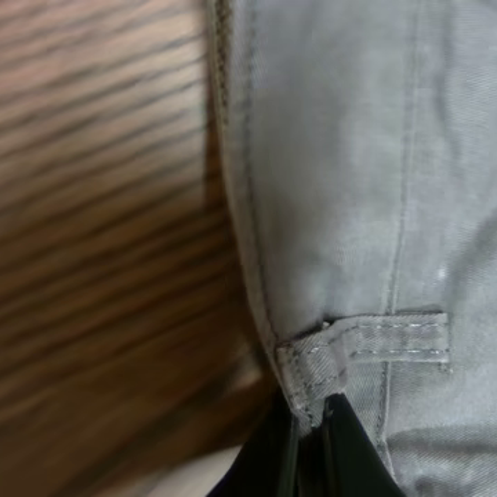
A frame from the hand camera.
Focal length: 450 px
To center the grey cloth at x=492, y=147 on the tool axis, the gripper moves four centimetres to the right and five centimetres up.
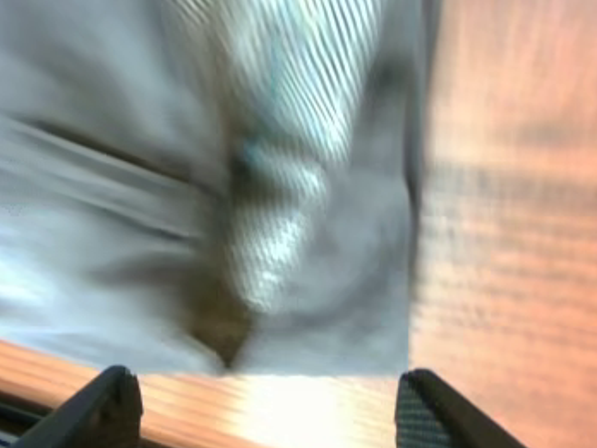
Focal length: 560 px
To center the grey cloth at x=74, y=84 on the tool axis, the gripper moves six centimetres to the left and three centimetres up.
